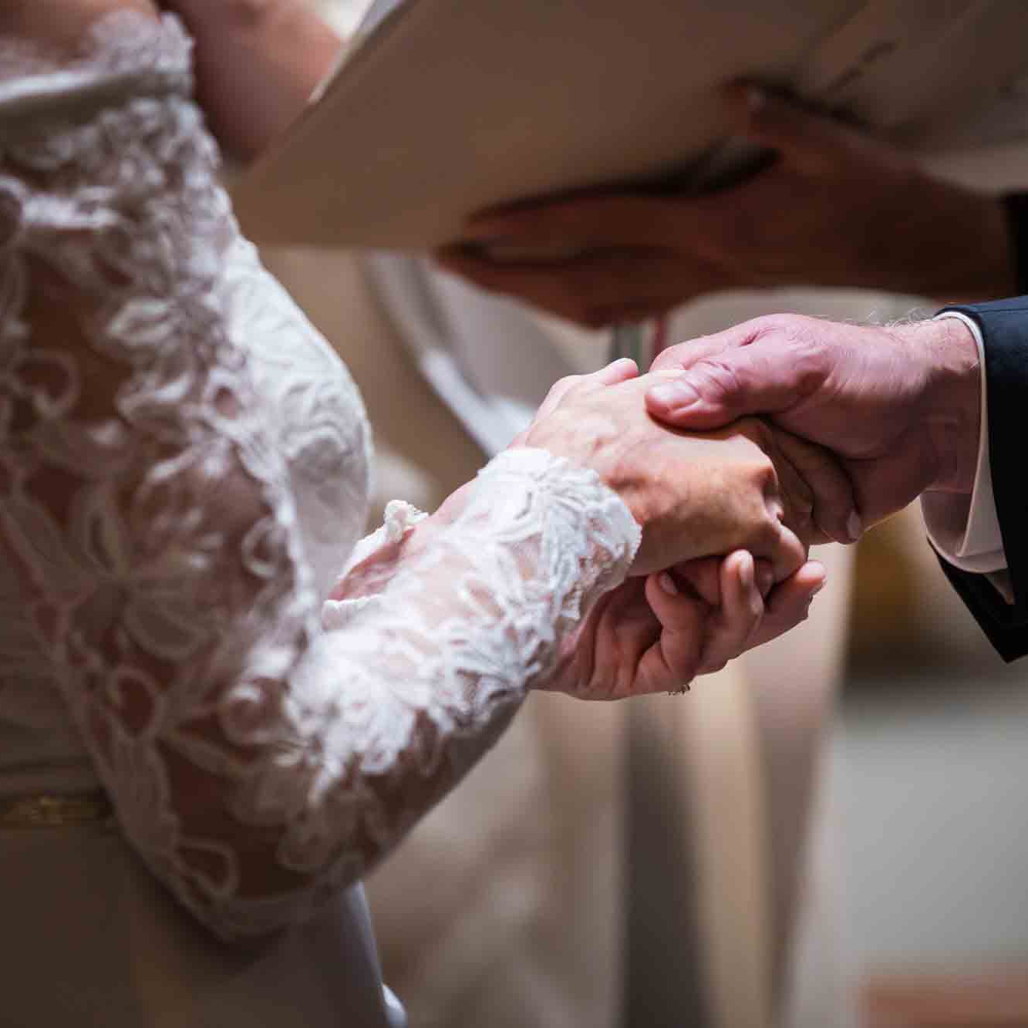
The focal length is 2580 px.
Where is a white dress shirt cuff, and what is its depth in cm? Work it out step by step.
Position in the image: (971, 511)
Endpoints: (968, 570), (971, 320)
Apparent size = √((971 − 968)² + (570 − 320)²) = 250 px
True size ≈ 10.5 cm
Distance = focal length × true size / apparent size = 2580 × 10.5 / 250 = 108.4 cm
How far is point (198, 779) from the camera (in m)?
0.78
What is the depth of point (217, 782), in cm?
78.2
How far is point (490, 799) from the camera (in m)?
1.57
